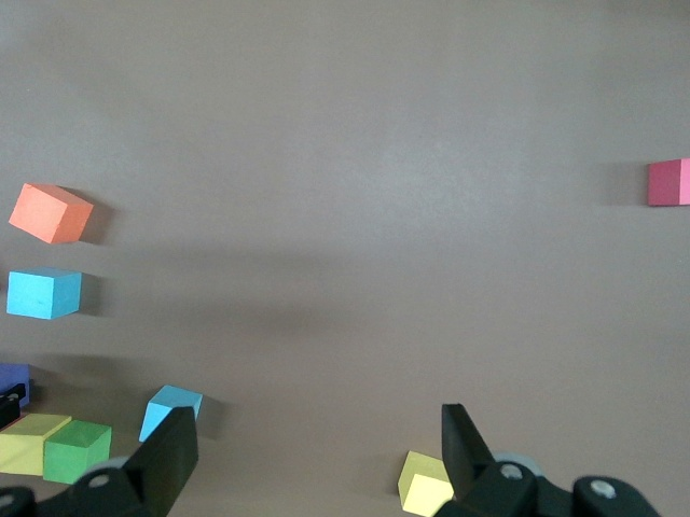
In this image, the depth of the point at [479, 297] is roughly 24.2 in.
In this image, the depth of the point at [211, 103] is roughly 23.1 in.
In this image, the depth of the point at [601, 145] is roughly 23.1 in.
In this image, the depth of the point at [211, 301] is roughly 24.4 in.
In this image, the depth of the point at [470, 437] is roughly 4.8 in.
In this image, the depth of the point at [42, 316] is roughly 22.1 in.
